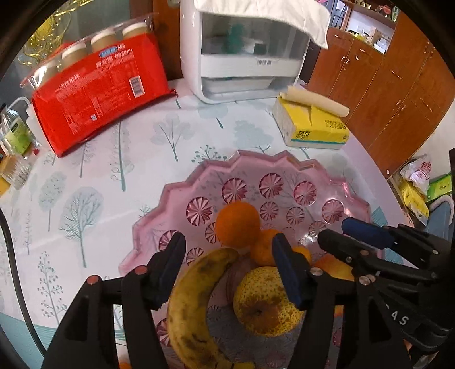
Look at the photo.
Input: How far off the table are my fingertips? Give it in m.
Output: 0.073
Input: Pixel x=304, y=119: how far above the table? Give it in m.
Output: 0.051
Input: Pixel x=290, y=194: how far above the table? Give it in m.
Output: 0.038
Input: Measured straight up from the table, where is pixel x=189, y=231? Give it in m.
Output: 0.038
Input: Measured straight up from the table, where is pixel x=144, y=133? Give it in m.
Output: 0.000
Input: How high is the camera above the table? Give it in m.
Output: 0.203
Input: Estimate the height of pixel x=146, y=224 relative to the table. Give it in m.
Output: 0.067
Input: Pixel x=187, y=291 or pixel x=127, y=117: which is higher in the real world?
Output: pixel x=187, y=291
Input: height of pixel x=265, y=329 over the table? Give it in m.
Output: 0.053
